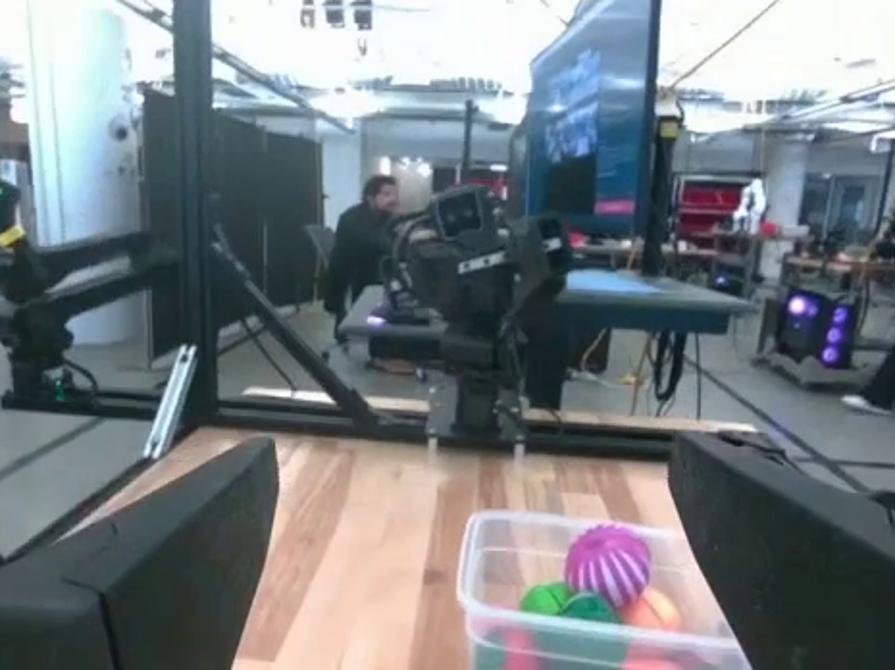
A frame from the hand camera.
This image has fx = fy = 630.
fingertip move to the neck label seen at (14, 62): Not in view.
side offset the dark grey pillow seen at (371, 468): Not visible.
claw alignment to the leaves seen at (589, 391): Not found.
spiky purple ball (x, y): (607, 561)
